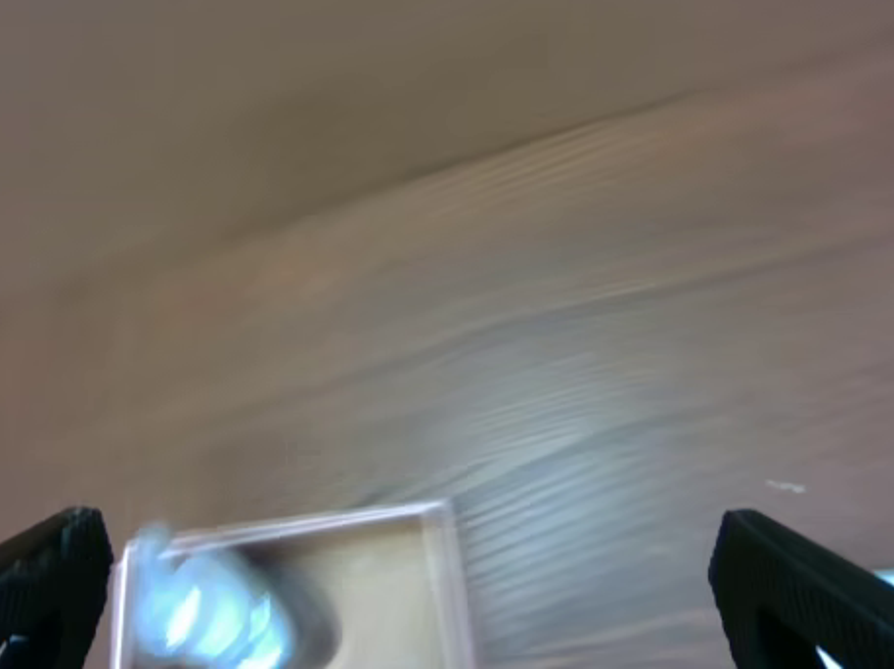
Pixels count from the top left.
- left or right for the box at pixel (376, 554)
- left
- How far vertically does the box sit from the gripper's forward line, in the gripper's own frame (centimeters)?
- 25.9 cm down
- The box — how far ahead of the fingertips along the approach axis (centimeters)?
- 25.5 cm
